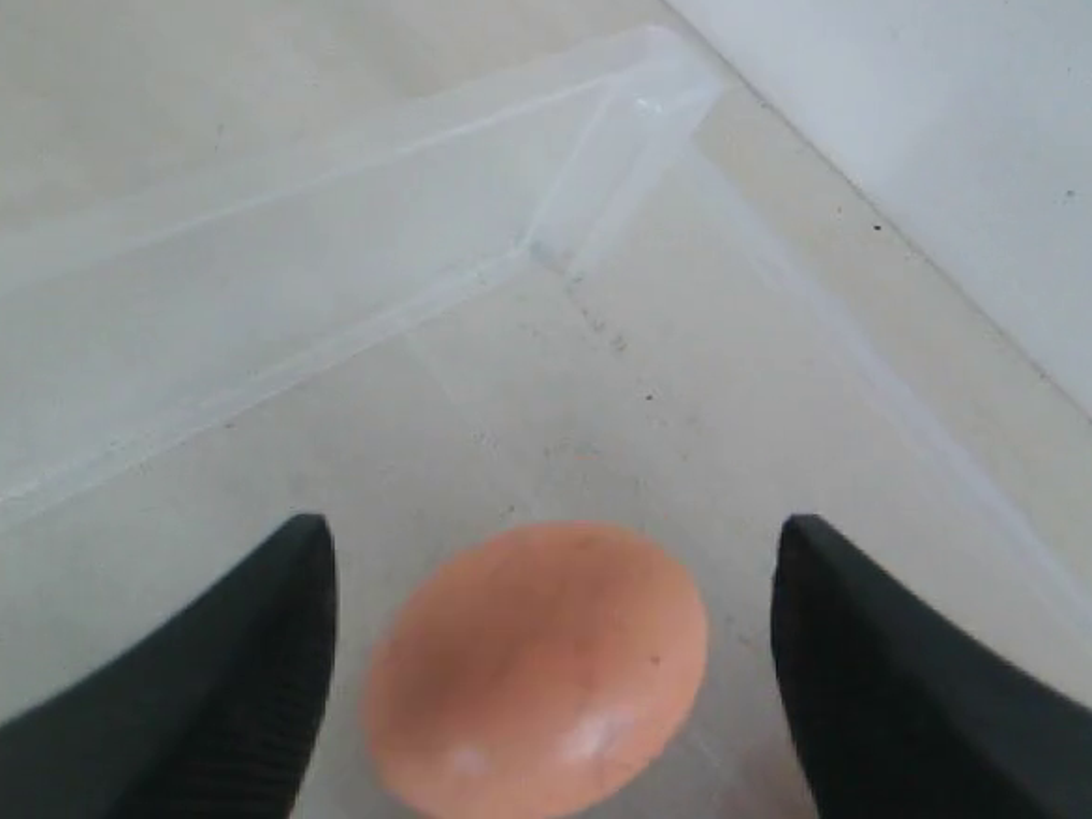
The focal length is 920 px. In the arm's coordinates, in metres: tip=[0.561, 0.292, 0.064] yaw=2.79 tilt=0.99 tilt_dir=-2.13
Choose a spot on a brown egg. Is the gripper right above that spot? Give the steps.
Brown egg: at (539, 660)
Spot straight below the gripper: (510, 634)
Error right in the image ≈ 0.005 m
Error up in the image ≈ -0.004 m
Image right, in the arm's axes = (cos(yaw), sin(yaw)) = (cos(2.79), sin(2.79)) = (-0.939, 0.344)
Image up, in the arm's axes = (-sin(yaw), cos(yaw)) = (-0.344, -0.939)
Move = error right * image right + error up * image up = 0.005 * (-0.939, 0.344) + (-0.004) * (-0.344, -0.939) = (-0.003, 0.005) m
Goal = tip + move = (0.561, 0.292) + (-0.003, 0.005) = (0.558, 0.297) m
Length of the move = sqrt((-0.003)^2 + 0.005^2) = 0.006 m
Lined up (within 0.02 m)? 0.006 < 0.02, so yes
